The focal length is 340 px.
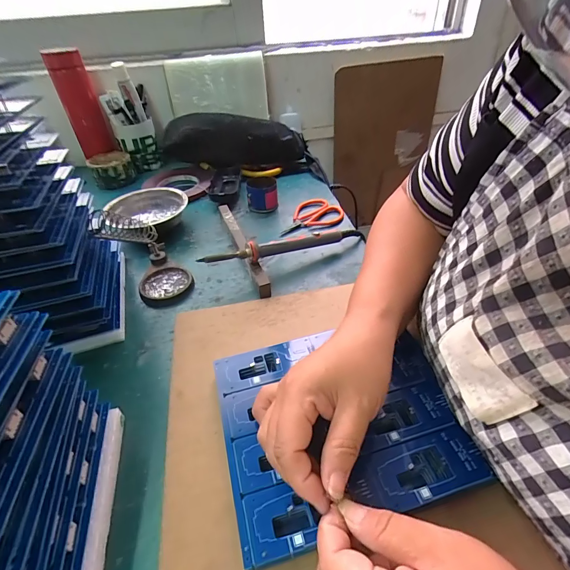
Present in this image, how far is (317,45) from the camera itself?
0.657 m

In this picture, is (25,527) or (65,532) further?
(65,532)

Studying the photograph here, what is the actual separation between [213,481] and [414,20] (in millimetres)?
1394

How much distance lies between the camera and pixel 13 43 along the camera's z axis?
63.6 cm

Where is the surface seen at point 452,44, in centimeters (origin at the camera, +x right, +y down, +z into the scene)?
(33.9, -48.7, 69.4)

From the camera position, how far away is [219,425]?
298 millimetres

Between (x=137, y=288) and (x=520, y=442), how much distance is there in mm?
427

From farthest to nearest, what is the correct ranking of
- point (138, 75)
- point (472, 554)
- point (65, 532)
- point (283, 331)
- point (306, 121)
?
1. point (306, 121)
2. point (138, 75)
3. point (283, 331)
4. point (65, 532)
5. point (472, 554)

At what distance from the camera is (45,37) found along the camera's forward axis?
0.608 m

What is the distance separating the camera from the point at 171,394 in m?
0.325

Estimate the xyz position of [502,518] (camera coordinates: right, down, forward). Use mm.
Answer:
(148, 159, 233)

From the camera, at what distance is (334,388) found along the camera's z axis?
214mm

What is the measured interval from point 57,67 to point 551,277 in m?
0.744

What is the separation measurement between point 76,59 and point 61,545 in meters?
0.671

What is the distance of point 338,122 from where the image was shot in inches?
29.64

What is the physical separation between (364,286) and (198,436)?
0.623ft

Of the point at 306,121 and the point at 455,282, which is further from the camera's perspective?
the point at 306,121

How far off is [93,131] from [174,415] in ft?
1.961

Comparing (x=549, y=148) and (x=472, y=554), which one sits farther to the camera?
(x=549, y=148)

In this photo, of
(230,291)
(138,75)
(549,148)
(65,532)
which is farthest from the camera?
(138,75)

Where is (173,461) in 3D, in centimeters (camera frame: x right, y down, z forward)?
(-8.9, 14.2, 27.6)

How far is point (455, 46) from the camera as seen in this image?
2.300 feet

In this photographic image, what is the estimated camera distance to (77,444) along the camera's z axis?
26.0cm
